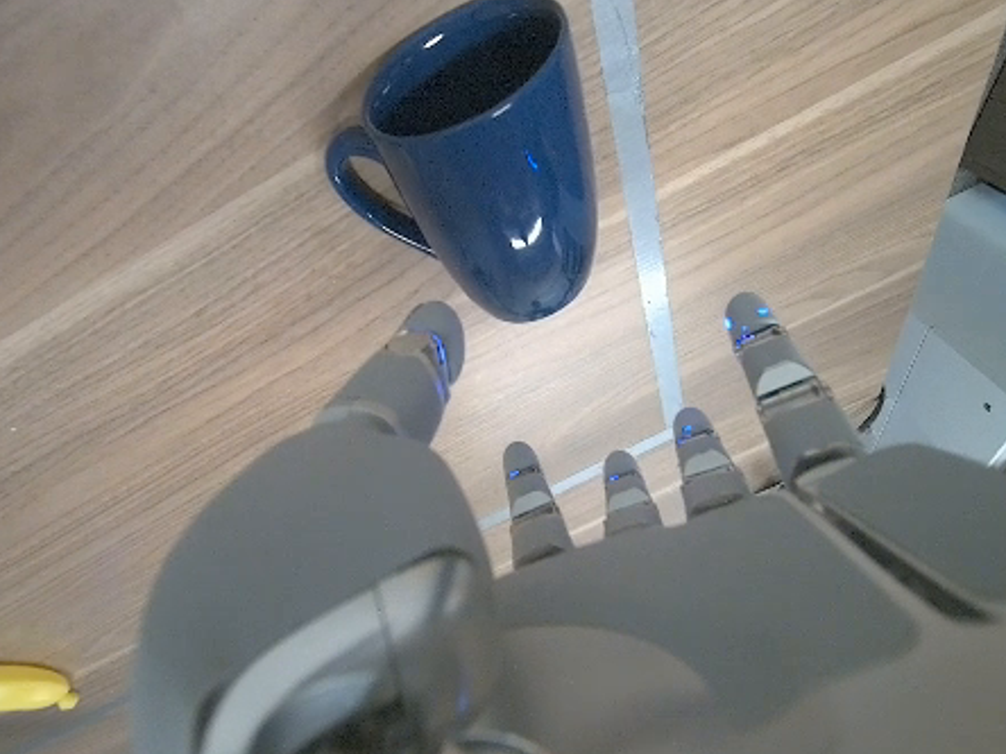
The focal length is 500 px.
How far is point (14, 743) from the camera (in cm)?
57.8
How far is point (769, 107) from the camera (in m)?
0.284
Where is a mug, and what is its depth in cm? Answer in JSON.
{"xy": [492, 155], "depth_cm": 17.9}
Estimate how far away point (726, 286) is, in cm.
37.3
